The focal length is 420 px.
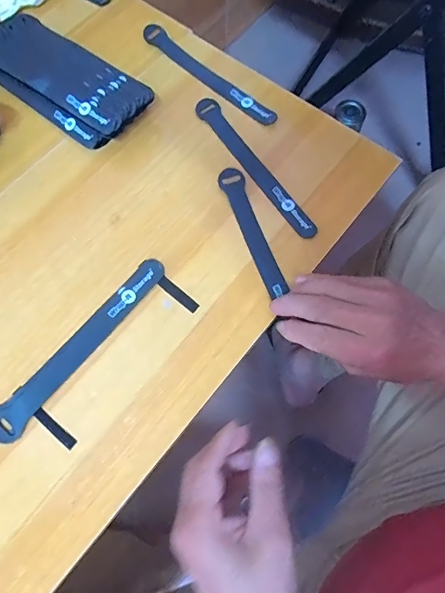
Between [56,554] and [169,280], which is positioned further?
[169,280]

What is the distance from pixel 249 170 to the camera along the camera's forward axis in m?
0.436

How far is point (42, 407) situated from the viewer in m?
0.356

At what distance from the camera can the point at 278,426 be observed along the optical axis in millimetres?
797

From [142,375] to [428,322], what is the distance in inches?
9.40

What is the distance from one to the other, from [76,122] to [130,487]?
14.29 inches

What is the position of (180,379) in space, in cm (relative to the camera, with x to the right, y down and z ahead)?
(-3.7, 7.4, 36.9)

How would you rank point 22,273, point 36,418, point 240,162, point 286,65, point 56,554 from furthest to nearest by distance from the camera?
point 286,65
point 240,162
point 22,273
point 36,418
point 56,554

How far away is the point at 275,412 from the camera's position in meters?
0.796

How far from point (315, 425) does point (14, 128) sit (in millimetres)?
674

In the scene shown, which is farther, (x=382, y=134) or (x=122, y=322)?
(x=382, y=134)

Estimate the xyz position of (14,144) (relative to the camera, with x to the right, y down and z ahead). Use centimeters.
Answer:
(-22.5, -16.4, 45.0)

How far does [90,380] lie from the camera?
0.361 meters

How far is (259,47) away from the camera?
3.861ft

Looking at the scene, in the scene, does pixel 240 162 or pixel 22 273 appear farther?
pixel 240 162

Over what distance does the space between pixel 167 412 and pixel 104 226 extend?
191 millimetres

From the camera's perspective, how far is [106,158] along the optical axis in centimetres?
44.2

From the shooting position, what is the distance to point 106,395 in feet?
1.175

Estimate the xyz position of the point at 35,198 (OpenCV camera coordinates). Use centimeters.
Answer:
(-19.3, -10.2, 43.0)

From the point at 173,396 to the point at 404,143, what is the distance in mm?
1022

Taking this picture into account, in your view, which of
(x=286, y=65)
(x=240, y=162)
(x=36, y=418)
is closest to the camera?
(x=36, y=418)

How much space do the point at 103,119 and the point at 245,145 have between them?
0.148m

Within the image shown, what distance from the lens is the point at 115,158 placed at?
0.442 metres
